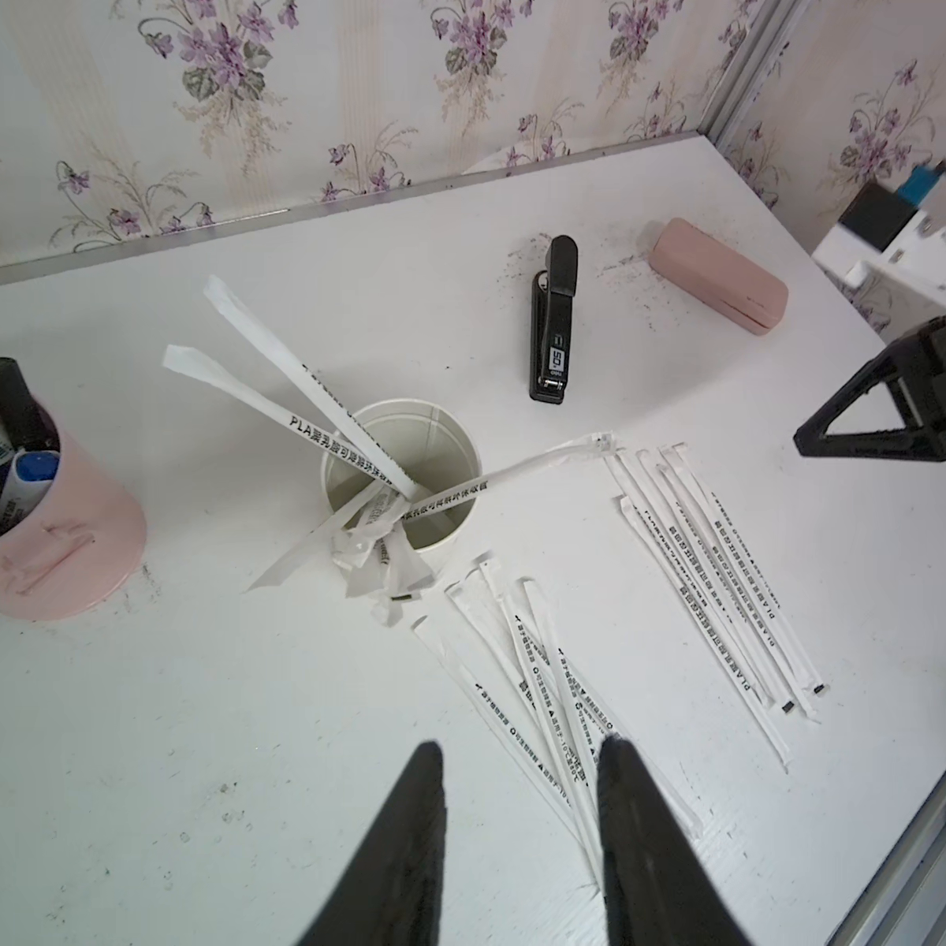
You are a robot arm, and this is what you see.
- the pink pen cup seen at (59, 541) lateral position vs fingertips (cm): left: 25
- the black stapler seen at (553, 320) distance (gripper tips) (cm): 43
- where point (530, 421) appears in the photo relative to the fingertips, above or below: above
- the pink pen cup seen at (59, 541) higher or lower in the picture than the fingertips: higher
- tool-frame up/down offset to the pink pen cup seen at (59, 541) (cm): down: 7
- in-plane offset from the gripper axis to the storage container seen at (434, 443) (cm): left: 7, then down: 6
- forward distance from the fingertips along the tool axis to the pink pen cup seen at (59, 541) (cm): 17
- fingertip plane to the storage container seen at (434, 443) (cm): 26
